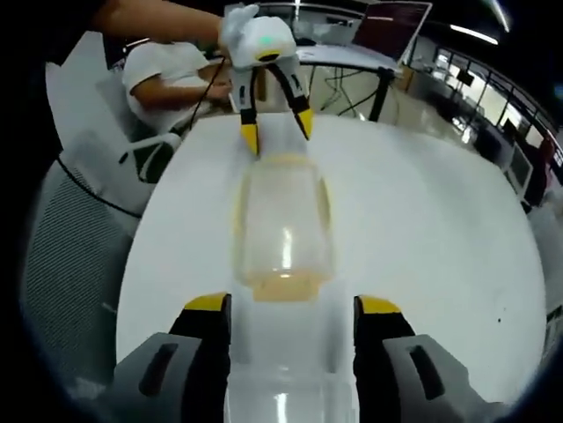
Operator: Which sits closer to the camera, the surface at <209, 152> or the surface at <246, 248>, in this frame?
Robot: the surface at <246, 248>
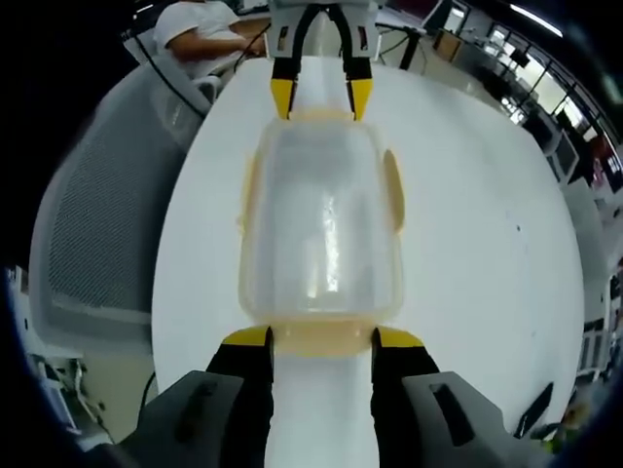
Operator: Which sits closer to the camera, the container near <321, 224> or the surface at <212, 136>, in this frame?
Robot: the container near <321, 224>
